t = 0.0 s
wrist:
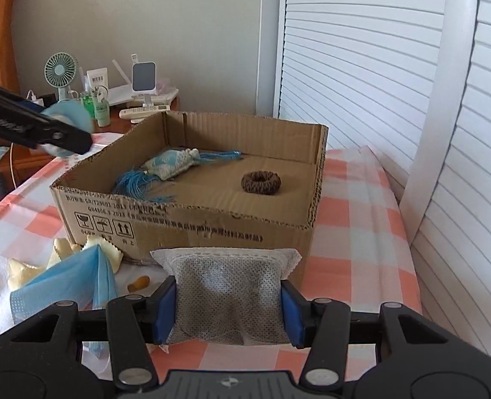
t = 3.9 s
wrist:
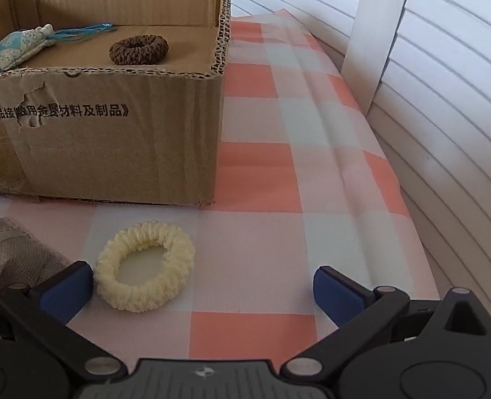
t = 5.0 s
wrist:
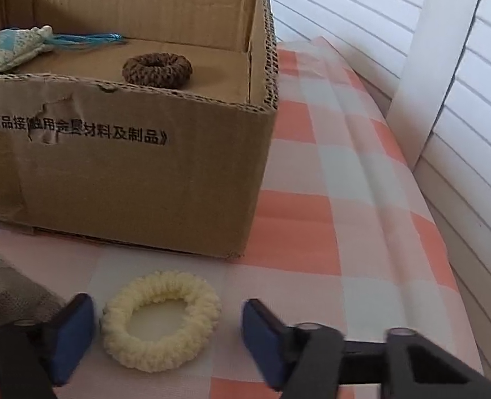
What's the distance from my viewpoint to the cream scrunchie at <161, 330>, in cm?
15.6 cm.
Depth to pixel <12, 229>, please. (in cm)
17.7 cm.
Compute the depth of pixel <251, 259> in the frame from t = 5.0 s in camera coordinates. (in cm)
19.2 cm.
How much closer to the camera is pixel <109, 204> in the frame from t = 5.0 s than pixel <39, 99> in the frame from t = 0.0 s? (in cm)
60.4 cm.
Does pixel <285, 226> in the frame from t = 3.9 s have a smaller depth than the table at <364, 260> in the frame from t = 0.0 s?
Yes.
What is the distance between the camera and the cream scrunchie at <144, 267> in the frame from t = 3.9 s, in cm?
15.1 cm.
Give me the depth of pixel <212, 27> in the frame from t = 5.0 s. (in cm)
35.5 cm.
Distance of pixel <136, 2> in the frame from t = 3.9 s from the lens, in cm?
30.1 cm.
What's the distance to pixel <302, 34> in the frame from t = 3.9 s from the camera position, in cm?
36.7 cm.
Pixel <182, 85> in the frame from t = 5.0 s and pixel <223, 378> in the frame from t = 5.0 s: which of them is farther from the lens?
Pixel <182, 85> in the frame from t = 5.0 s.
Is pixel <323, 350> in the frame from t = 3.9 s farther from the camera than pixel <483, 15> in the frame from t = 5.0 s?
No.
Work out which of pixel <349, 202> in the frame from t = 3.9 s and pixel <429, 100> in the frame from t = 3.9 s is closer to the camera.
Pixel <349, 202> in the frame from t = 3.9 s.
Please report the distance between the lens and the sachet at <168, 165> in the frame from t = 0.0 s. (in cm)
39.8 cm.
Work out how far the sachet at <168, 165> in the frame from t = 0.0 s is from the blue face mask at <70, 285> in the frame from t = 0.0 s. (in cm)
21.9 cm.
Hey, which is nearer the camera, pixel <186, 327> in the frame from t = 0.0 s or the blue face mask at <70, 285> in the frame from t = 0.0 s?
Pixel <186, 327> in the frame from t = 0.0 s.
